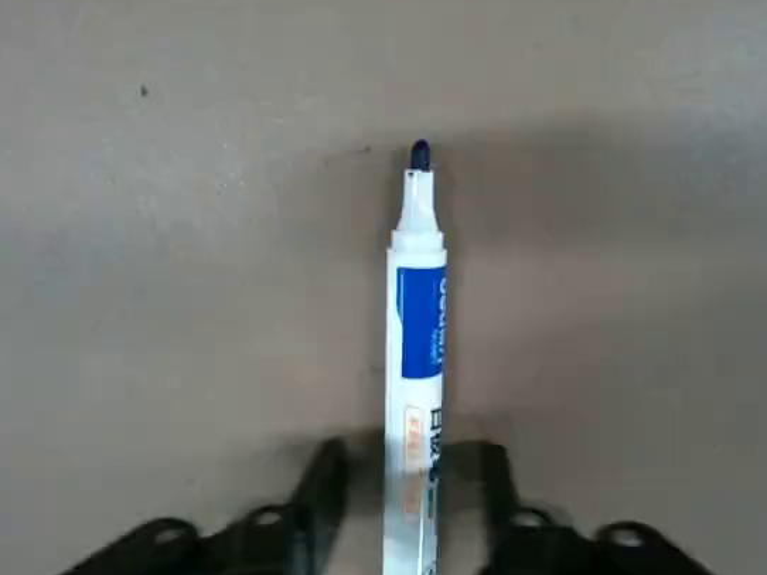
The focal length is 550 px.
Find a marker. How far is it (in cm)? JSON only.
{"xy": [418, 257], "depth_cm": 12.7}
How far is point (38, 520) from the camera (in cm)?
15.4
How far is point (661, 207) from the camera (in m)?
0.141
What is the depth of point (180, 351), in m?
0.146
